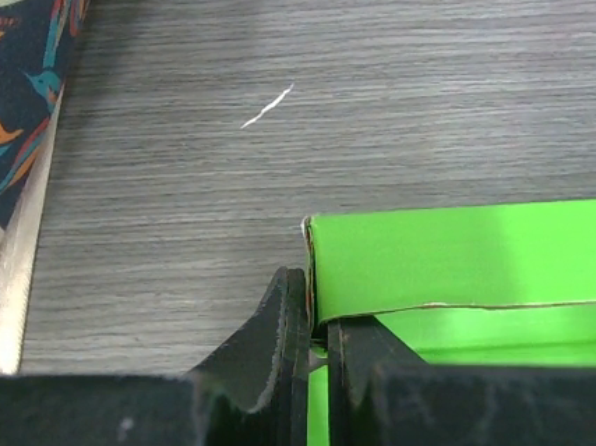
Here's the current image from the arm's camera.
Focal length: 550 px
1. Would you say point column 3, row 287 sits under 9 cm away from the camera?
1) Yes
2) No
2
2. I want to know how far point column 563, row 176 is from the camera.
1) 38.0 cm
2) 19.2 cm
2
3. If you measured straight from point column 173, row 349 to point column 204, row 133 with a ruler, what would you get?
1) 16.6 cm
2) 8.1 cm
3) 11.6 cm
2
